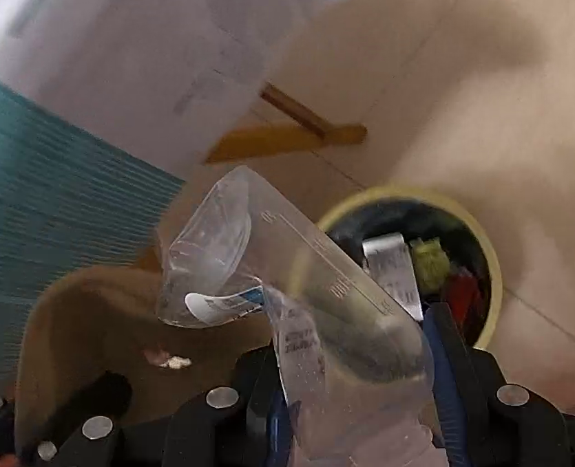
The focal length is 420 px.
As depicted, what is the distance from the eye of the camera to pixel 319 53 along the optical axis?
91.4cm

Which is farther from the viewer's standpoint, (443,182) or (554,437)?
(443,182)

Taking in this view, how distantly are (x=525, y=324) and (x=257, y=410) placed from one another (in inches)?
28.37

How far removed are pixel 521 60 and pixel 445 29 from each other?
18.3 centimetres

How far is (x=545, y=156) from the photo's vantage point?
678 mm

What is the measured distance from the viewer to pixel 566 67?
67.6 cm

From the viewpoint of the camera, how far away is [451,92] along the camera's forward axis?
30.42 inches

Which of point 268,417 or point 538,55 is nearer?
point 268,417

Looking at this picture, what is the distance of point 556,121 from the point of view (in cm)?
67.5

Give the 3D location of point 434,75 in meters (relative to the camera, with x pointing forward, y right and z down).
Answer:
(0.791, 0.298, -0.329)

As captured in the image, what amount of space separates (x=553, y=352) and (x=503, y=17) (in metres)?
0.711

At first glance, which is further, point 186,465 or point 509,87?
point 509,87

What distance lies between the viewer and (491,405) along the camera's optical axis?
72 mm

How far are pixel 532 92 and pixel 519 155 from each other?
0.143 m

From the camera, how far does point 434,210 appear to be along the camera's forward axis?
553mm

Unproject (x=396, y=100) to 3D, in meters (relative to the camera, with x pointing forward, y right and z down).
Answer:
(0.818, 0.220, -0.277)

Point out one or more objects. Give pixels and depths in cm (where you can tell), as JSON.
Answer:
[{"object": "crushed clear plastic bottle", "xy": [304, 291]}, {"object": "bin", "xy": [490, 265]}, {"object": "bowl", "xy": [84, 334], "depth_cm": 14.6}]

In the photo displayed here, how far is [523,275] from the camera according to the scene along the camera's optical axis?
2.184 ft
